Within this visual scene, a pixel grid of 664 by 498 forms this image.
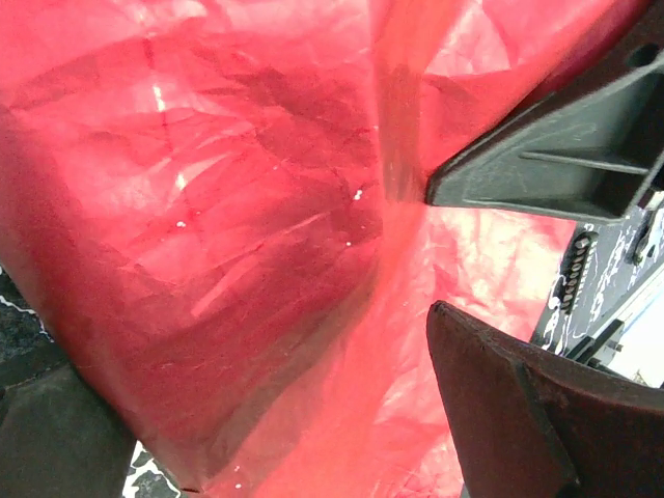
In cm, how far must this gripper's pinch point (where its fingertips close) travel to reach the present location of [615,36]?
14.2

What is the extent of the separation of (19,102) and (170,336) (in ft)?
0.17

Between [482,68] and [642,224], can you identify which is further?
[642,224]

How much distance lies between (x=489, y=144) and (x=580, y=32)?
0.140ft

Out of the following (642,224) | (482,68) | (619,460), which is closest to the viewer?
(619,460)

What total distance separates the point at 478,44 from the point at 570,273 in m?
0.31

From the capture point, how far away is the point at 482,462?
0.11 meters

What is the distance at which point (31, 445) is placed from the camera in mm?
73

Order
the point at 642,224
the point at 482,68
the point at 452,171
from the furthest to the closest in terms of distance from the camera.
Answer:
1. the point at 642,224
2. the point at 452,171
3. the point at 482,68

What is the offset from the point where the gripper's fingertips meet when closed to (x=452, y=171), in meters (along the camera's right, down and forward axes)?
(0.056, -0.046, 0.013)

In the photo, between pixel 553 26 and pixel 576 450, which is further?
pixel 553 26

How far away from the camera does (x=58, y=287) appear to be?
0.08m

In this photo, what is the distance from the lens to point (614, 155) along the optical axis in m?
0.18

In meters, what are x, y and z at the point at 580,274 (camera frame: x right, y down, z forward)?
(0.212, 0.022, 0.398)

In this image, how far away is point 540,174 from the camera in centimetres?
17.7

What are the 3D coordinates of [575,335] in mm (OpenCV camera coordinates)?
(254, 91, 484)

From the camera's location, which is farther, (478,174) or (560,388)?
(478,174)

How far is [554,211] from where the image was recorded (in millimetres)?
183

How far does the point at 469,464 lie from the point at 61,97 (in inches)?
4.69

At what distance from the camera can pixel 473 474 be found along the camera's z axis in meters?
0.11

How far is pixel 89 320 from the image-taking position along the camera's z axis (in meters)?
0.08

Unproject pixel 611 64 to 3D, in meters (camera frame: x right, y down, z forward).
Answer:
(0.092, -0.061, 0.154)

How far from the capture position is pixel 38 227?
0.07 metres

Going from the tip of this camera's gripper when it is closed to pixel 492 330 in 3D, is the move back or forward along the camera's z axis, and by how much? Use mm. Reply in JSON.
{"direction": "back", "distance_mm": 33}

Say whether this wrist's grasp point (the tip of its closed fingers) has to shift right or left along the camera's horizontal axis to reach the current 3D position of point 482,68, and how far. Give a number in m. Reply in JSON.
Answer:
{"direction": "right", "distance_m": 0.059}

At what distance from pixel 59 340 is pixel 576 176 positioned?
187 millimetres

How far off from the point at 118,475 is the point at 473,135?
0.499ft
